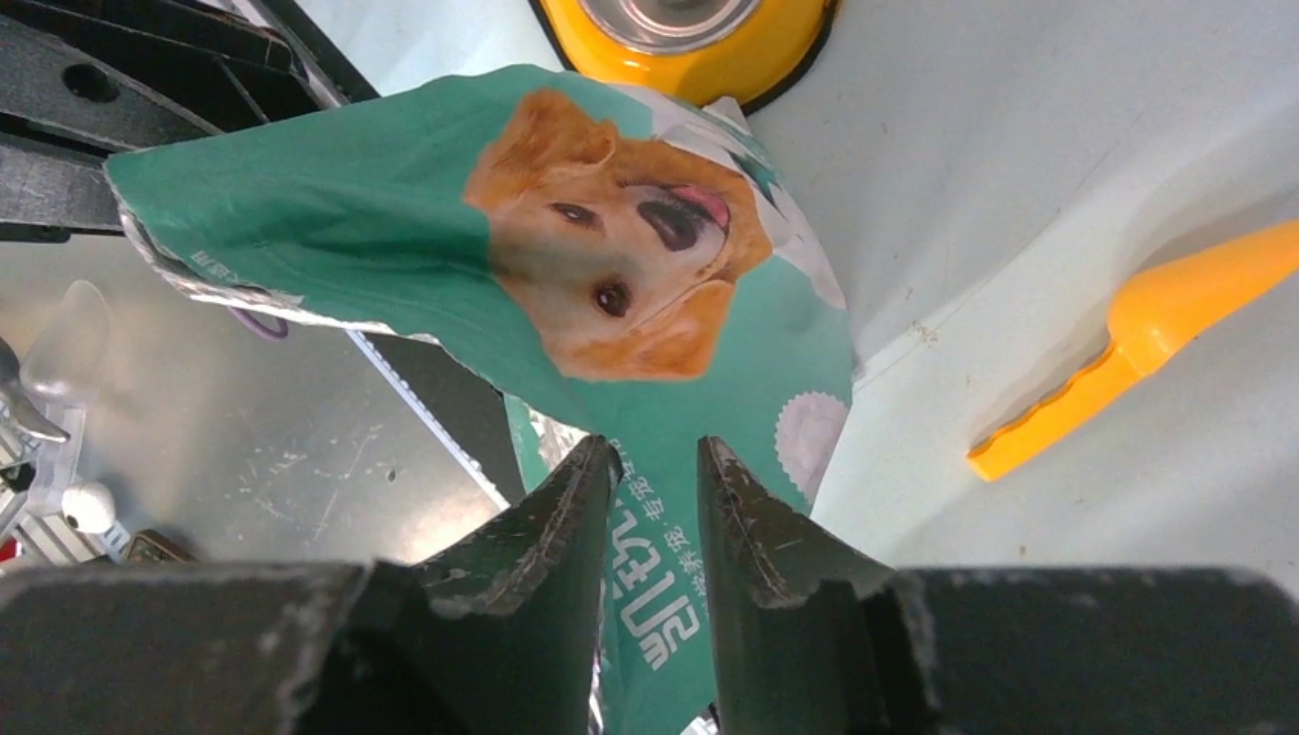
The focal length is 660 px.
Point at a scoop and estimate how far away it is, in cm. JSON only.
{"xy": [1178, 297], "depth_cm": 36.7}
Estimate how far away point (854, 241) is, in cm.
44.8
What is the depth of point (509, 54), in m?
0.479
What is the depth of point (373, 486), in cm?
56.4
